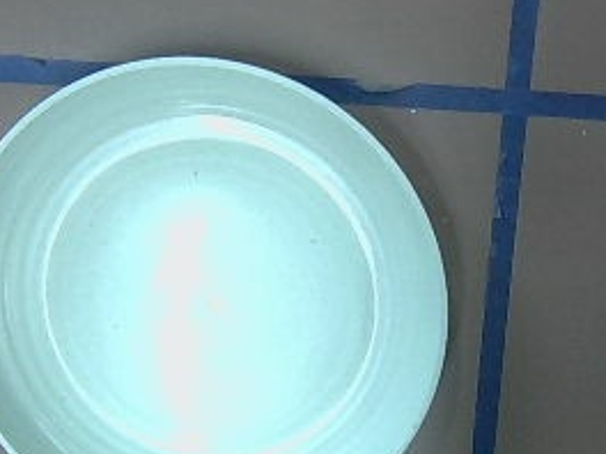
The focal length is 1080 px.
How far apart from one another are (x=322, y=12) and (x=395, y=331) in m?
0.127

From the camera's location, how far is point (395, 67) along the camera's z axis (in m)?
0.427

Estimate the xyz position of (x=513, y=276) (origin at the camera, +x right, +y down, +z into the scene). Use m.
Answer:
(0.086, 0.020, 0.435)

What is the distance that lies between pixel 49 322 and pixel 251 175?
10.3 centimetres

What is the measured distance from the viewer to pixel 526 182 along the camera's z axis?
1.407ft

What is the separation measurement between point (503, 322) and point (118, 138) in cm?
17.0

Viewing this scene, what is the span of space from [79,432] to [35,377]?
1.13 inches

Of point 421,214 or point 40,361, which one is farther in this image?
point 40,361

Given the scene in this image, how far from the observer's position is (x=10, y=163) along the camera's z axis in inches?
16.73

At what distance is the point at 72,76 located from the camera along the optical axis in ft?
1.443

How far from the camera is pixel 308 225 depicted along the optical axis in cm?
43.3

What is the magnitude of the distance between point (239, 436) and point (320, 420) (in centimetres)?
3.5

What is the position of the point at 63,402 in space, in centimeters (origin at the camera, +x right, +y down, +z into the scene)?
(-9.9, 7.3, 44.9)

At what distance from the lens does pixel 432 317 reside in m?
0.421

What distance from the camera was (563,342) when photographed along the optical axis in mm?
438

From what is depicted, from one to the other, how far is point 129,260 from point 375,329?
10.2 cm

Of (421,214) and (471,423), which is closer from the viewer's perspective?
(421,214)

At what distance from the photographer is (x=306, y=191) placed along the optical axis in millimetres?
431

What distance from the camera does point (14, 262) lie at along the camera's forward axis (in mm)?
439

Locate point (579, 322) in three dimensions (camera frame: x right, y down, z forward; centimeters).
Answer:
(11.4, 3.9, 43.6)
